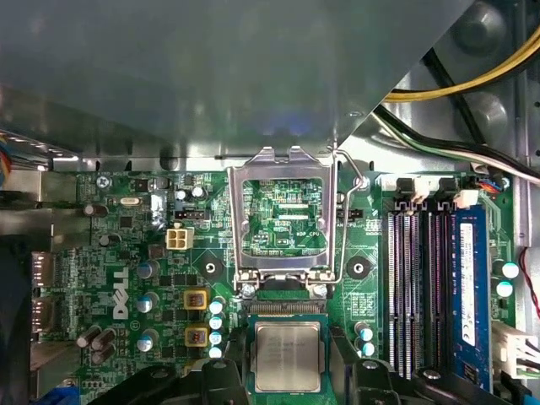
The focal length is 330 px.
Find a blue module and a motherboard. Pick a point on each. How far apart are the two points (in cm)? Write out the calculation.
Blue module: at (471, 321), depth ≈ 14.7 cm
Motherboard: at (154, 293), depth ≈ 17.2 cm
Gap across the image ≈ 14.9 cm
Depth gap = 17.2 - 14.7 = 2.5 cm
Straight-line distance = √(gap across the image² + depth gap²) = √(14.9² + 2.5²) = 15.1 cm
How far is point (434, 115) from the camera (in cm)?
18.3
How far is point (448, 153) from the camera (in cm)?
16.9
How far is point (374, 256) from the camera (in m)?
0.172
